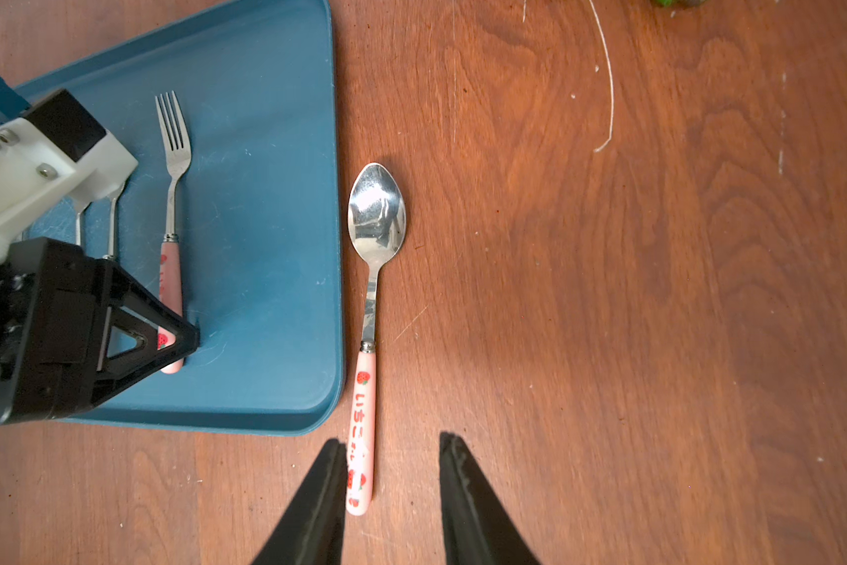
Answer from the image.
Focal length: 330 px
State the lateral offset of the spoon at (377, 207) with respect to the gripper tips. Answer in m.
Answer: Left 0.012 meters
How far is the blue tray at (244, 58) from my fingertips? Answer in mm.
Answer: 252 millimeters
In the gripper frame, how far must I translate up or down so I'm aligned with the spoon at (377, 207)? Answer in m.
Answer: Up 0.036 meters
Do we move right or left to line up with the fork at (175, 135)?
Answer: Left
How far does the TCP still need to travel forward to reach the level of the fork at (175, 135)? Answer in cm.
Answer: 19.2 centimeters
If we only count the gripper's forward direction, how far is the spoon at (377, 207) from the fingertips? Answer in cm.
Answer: 10.9 centimeters
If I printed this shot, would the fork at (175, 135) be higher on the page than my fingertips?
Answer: Yes
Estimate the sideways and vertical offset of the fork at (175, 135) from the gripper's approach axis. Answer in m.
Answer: Left 0.162 meters / up 0.060 meters
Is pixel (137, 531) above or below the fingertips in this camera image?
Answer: Below
